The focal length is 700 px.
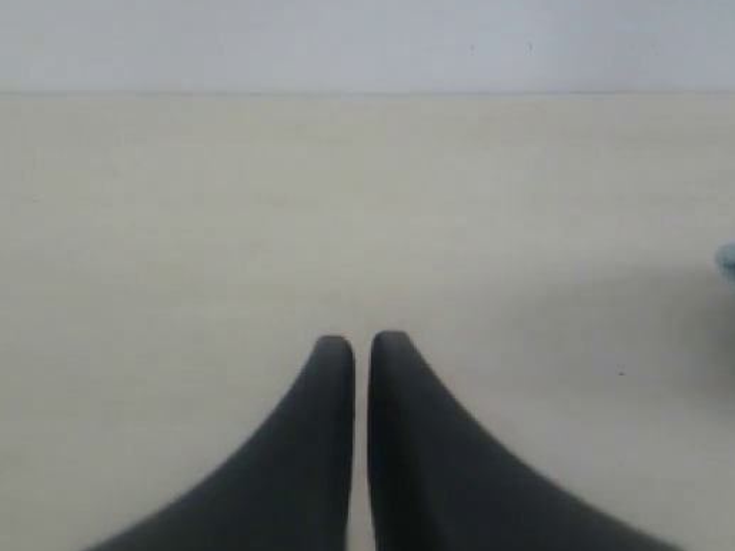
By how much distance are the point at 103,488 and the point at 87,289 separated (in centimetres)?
15.1

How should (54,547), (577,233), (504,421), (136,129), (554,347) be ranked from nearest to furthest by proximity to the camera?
(54,547)
(504,421)
(554,347)
(577,233)
(136,129)

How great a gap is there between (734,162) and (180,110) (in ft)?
1.54

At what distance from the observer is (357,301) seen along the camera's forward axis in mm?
417

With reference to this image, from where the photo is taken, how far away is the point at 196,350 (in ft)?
1.27

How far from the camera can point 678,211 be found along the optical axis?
0.49 m

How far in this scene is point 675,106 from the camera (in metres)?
0.63

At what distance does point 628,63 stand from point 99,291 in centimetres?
49.8

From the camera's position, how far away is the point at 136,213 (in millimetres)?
496

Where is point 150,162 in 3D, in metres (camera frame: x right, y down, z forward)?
(-0.174, -0.091, 0.558)

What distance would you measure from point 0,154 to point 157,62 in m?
0.16

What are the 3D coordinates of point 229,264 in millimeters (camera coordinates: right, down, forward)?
(-88, -7, 448)

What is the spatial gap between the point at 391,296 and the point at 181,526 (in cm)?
35.9

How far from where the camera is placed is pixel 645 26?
61.7 centimetres

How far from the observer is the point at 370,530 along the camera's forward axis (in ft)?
1.00

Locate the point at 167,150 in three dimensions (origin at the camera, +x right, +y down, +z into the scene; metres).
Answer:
(-0.165, -0.103, 0.573)

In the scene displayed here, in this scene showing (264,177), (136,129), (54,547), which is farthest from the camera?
(136,129)

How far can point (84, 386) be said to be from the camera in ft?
1.20

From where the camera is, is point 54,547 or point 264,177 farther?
point 264,177

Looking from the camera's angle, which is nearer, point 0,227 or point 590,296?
point 590,296

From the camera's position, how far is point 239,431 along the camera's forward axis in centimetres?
34.1

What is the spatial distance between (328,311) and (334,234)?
0.260ft

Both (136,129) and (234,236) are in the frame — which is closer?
(234,236)
